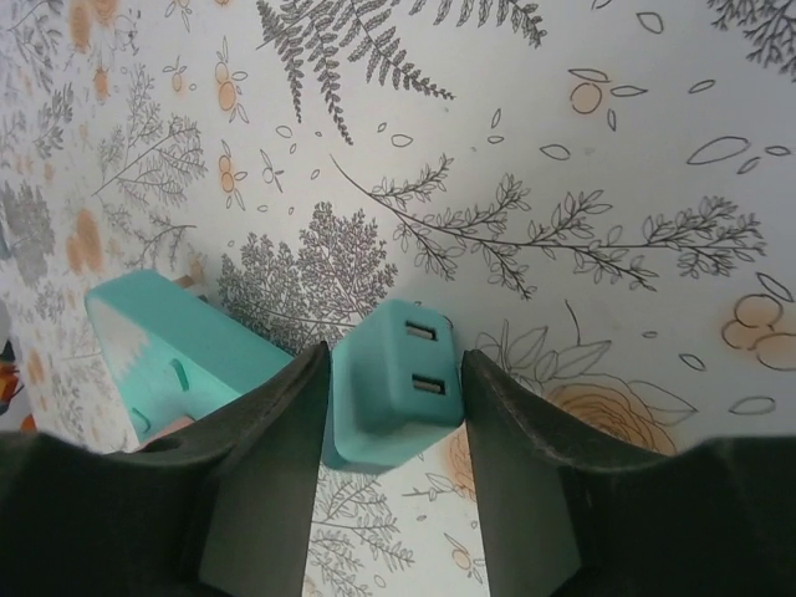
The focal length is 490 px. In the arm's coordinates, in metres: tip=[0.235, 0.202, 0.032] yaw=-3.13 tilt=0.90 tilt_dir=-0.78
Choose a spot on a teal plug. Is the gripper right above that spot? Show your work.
Teal plug: pixel (396, 386)
Where the gripper would land: (394, 359)
Offset right in the picture: about 0.014 m
Offset up in the picture: about 0.001 m
Picture right, in the arm's axes = (cos(yaw), sin(yaw)) = (cos(-3.13), sin(-3.13)) = (-1.000, -0.012)
Picture up, in the arm's axes = (-sin(yaw), cos(yaw)) = (0.012, -1.000)
Move = offset right * picture right + offset up * picture up = 0.014 * (-1.000, -0.012) + 0.001 * (0.012, -1.000) = (-0.014, -0.001) m
New position = tip + move = (0.235, 0.202) + (-0.014, -0.001) = (0.221, 0.201) m
Length of the move = sqrt((-0.014)^2 + (-0.001)^2) = 0.014 m
Lined up (within 0.02 m)? 0.014 < 0.02, so yes
